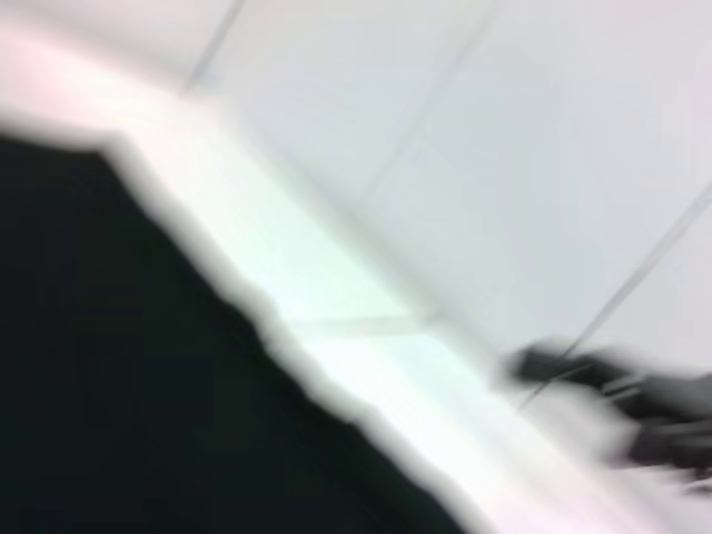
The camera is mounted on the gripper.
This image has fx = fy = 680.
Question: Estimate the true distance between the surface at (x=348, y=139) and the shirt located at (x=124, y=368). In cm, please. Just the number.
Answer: 71.1

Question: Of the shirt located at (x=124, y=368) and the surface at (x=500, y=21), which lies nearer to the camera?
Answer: shirt located at (x=124, y=368)

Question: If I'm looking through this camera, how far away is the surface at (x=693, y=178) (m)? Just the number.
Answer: 0.835

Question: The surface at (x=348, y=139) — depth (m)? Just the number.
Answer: 1.066

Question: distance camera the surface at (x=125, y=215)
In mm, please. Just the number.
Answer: 574

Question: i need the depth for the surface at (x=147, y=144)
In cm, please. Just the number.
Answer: 73.6

